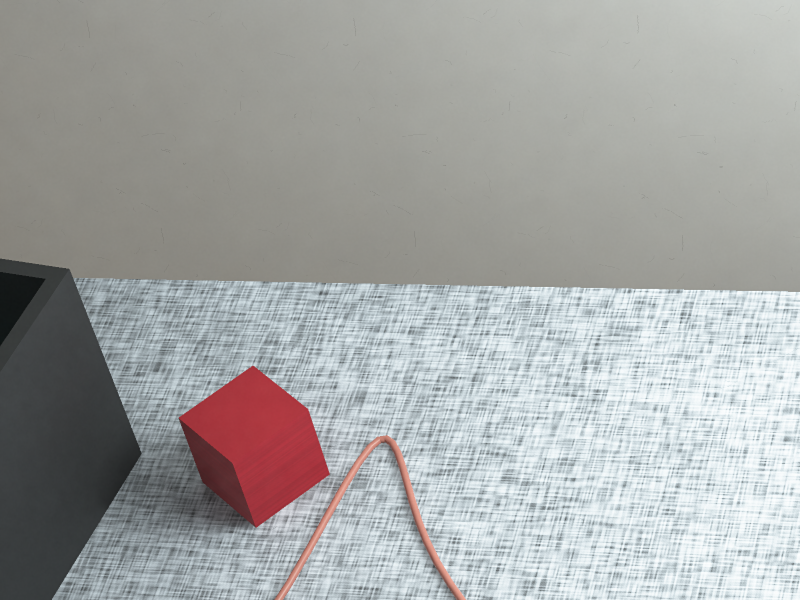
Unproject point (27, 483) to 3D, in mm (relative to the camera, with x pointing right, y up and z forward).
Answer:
(-164, -81, 1344)

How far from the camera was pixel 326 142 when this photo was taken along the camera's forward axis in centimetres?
171.5

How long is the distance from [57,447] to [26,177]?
1.507 feet

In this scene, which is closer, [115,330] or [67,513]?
[67,513]

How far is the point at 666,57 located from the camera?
5.277 feet

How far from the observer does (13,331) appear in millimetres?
1329

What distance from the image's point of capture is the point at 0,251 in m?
1.848

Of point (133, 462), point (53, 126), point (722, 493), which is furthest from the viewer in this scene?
point (53, 126)

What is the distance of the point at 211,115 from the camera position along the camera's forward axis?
1722mm

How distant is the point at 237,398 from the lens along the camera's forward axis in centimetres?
138.2

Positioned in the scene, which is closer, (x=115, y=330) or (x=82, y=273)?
(x=115, y=330)

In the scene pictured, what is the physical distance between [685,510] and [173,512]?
9.36 inches

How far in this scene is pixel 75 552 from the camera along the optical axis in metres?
1.389

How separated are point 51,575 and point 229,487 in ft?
0.292

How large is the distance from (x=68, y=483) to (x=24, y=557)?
0.044m

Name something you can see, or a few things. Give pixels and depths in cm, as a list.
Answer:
- block (254, 446): 135.7 cm

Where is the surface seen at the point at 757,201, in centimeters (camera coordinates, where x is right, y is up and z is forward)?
(19.5, 5.4, 166.6)

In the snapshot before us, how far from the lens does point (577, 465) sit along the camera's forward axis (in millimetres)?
1366
